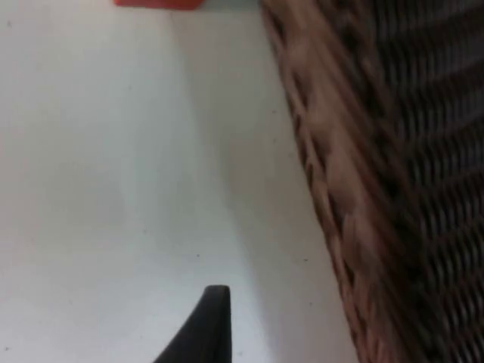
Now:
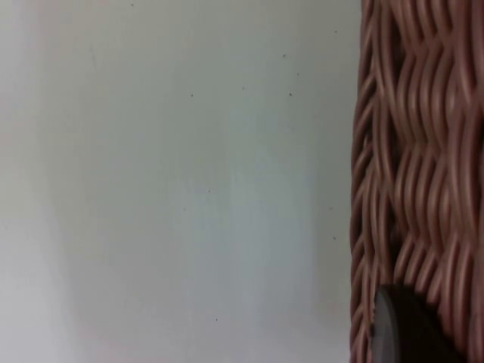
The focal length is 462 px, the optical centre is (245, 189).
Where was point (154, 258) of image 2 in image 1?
out of view
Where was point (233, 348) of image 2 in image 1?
out of view
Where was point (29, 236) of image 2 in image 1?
out of view
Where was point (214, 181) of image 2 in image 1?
out of view
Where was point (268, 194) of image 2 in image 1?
out of view
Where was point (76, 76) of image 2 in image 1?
out of view
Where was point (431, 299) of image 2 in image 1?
moved
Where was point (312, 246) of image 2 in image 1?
out of view
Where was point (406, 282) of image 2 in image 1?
moved
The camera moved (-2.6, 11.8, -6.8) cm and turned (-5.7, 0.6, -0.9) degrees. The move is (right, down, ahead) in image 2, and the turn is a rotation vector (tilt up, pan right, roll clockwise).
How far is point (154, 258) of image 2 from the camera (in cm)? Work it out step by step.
Match in image 1: out of view, so can't triangulate
Estimated depth ~ 23.8 cm
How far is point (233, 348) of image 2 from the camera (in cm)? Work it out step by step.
Match in image 1: out of view, so can't triangulate
Estimated depth ~ 26.3 cm
